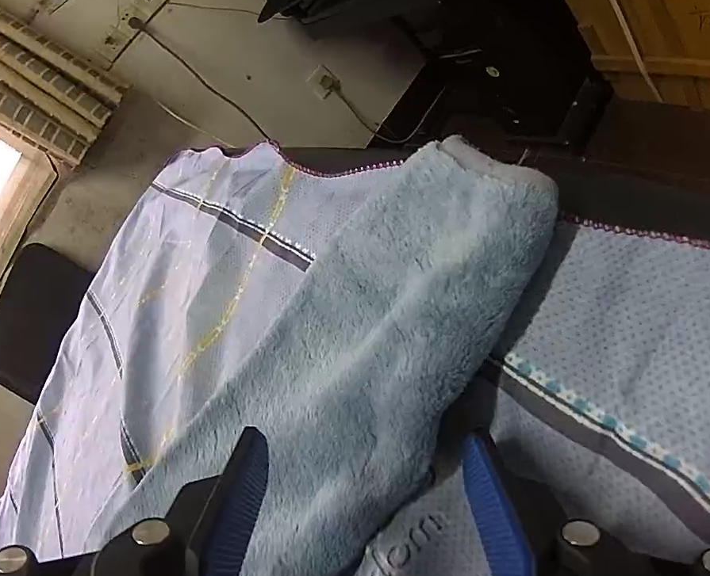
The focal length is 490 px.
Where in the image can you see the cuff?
(495, 165)

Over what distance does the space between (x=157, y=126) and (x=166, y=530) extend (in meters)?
1.37

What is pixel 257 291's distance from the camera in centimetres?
24.5

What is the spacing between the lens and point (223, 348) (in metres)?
0.25

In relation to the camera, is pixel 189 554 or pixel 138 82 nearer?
pixel 189 554

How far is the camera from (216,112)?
4.252 feet

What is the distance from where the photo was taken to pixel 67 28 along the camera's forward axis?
1.04m

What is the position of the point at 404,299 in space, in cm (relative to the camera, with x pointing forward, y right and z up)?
(14.3, 1.5, -0.3)

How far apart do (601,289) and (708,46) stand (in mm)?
1058

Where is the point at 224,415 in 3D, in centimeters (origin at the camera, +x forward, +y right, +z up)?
(19.3, -5.4, -5.2)

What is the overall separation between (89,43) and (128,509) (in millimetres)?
1330

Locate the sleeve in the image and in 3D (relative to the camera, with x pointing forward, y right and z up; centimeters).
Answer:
(369, 307), at (15.9, 0.5, -0.6)

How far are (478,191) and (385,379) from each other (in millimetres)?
60

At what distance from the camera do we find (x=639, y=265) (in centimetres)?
10.5

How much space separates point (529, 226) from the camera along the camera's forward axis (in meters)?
0.12

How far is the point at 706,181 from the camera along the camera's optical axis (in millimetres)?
825

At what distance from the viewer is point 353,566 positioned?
0.13m

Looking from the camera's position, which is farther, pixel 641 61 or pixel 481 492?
pixel 641 61
